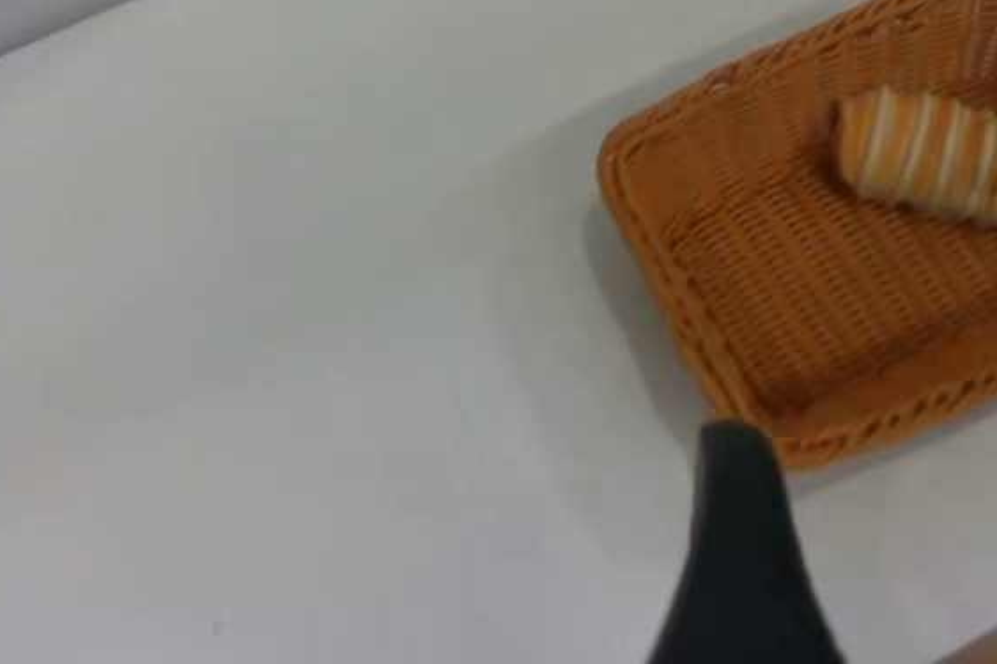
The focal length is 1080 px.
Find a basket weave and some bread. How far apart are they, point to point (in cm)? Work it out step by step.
Basket weave: pixel (842, 323), depth ≈ 59.0 cm
Bread: pixel (937, 154), depth ≈ 57.6 cm
Offset across the image ≈ 10.1 cm
Depth offset = 59.0 − 57.6 = 1.4 cm
Distance = √(offset across the image² + depth offset²) = √(10.1² + 1.4²) = 10.2 cm
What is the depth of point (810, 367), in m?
0.580
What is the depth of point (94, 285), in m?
0.624
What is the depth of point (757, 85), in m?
0.570
